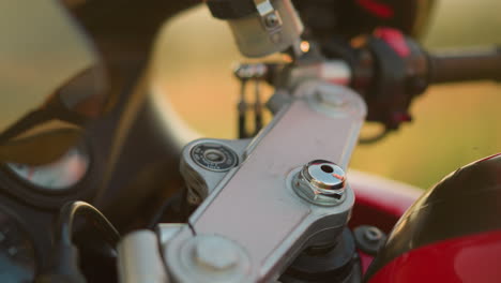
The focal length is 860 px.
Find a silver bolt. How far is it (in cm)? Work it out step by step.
Position in the image: (320, 182)
Edges: (293, 179), (344, 187)
Size in pixels = √((344 − 293)² + (187 − 179)²) = 52 px
Physical size ≈ 3.4 cm
Distance from the camera = focal length × physical size ÷ size in pixels = 860 × 3.4 ÷ 52 = 56.2 cm
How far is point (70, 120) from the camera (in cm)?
68.7
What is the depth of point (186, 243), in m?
0.522
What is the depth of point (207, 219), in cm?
55.0
